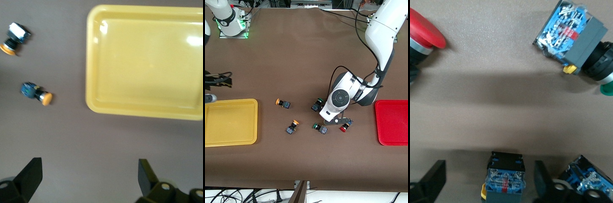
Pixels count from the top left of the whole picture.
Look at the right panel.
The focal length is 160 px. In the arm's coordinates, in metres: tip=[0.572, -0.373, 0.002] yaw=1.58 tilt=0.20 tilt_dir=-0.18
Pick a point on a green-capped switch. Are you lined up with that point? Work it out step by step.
Green-capped switch: pixel (594, 50)
Where the gripper would land: (490, 165)
Offset right in the image ≈ 0.082 m
Offset up in the image ≈ 0.107 m
Image right, in the arm's axes = (cos(yaw), sin(yaw)) = (cos(1.58), sin(1.58)) = (-0.009, 1.000)
Image up, in the arm's axes = (-sin(yaw), cos(yaw)) = (-1.000, -0.009)
Move = offset right × image right + offset up × image up = 0.082 × (-0.009, 1.000) + 0.107 × (-1.000, -0.009) = (-0.108, 0.081) m
Goal = tip + move = (0.572, -0.373) + (-0.108, 0.081) = (0.464, -0.292) m
Distance to move = √((-0.108)² + 0.081²) = 0.135 m
Lined up (within 0.02 m)? 0.135 ≥ 0.02, so no
